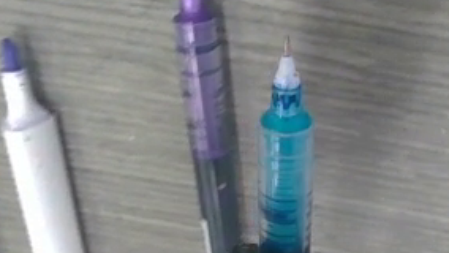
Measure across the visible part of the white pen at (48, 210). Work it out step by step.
True span: about 1.2 cm
Edge pixels: (23, 216), (73, 205)
Span in pixels = sqrt((73 - 23)^2 + (216 - 205)^2) = 51 px
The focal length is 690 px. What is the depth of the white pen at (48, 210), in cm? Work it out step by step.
Depth = focal length * true span / span in pixels = 690 * 1.2 / 51 = 16.2 cm
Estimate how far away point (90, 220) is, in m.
0.185
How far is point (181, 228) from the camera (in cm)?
18.4
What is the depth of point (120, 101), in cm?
16.7
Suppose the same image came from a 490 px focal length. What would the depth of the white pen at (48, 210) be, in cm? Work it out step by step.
Depth = focal length * true span / span in pixels = 490 * 1.2 / 51 = 11.5 cm
